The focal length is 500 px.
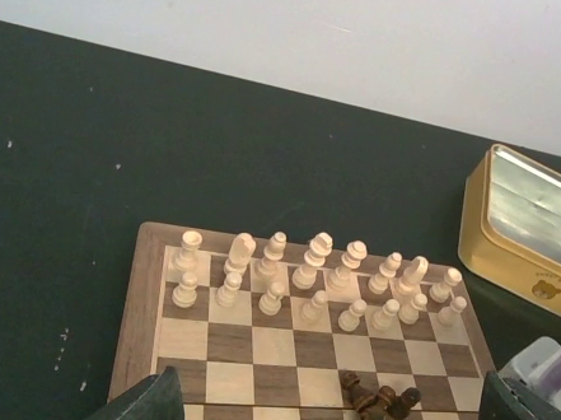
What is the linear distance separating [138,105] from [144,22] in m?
0.147

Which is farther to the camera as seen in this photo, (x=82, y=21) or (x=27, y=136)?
(x=82, y=21)

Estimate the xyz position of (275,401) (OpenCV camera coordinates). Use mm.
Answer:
(-3, 123, 317)

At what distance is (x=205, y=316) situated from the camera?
1.141 ft

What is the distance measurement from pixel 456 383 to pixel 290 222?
20.4 centimetres

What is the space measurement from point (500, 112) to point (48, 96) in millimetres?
613

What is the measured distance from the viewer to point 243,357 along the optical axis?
0.333 metres

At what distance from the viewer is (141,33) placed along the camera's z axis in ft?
2.055

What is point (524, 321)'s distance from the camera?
47.2 cm

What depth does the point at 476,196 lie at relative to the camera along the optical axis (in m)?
0.543

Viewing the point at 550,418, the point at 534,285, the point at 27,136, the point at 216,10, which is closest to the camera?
the point at 550,418

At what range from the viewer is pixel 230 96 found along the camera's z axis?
1.943ft

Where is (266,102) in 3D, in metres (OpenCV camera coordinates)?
(-0.015, -0.127, 0.605)

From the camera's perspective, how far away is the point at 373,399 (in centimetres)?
32.0

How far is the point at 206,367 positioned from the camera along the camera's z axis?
1.054ft

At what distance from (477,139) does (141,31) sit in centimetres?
47.7

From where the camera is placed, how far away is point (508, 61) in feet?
2.239

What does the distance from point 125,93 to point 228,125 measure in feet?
0.355

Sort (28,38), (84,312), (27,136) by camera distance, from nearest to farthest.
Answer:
(84,312), (27,136), (28,38)

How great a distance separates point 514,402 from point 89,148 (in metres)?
0.447

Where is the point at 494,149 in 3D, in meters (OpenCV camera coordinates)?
(0.263, -0.075, 0.595)

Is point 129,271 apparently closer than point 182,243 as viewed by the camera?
No

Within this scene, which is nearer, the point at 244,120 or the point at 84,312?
the point at 84,312
